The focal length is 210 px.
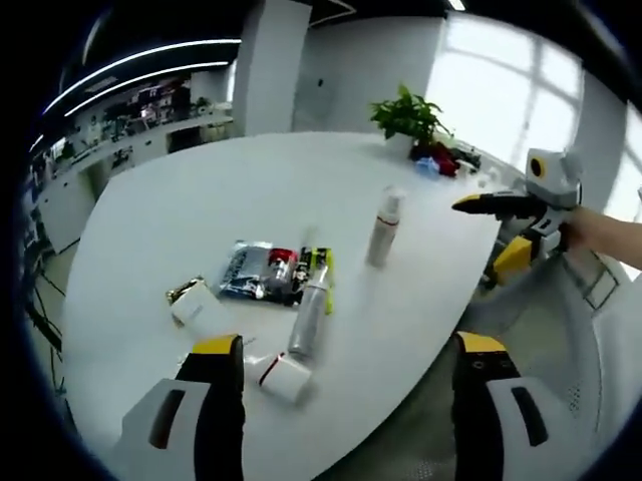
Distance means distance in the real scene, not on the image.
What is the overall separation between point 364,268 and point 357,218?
14.2 cm

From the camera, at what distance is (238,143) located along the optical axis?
2.704 ft

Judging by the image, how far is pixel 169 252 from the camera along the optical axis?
27.1 centimetres

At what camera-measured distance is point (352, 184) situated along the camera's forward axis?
0.57 meters

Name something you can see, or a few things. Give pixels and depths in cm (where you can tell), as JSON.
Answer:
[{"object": "potted plant", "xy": [409, 114], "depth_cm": 84.0}, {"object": "blue packet", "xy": [248, 271], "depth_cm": 27.6}, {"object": "white red-banded tube", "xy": [284, 376], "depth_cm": 15.8}, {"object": "yellow-green tube", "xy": [321, 263]}, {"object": "clear bottle", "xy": [310, 313]}, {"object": "white table", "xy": [201, 200], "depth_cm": 40.1}]

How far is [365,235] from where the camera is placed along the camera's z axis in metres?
0.39

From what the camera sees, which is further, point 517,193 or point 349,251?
point 349,251

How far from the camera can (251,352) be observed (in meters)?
0.17

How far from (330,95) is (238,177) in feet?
9.15

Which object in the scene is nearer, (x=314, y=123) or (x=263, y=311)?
(x=263, y=311)

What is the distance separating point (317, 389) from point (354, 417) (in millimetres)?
48

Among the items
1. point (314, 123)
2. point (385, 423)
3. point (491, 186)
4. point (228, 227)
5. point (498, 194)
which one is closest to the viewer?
point (385, 423)

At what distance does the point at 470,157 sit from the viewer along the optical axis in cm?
120.8

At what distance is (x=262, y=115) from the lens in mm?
2227

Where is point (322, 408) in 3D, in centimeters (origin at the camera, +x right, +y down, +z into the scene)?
(-1.8, 15.5, 16.1)

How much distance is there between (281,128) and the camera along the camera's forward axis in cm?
259.0

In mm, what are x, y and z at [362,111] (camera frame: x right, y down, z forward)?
(275, -1744, 2330)

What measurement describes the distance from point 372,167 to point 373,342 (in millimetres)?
658
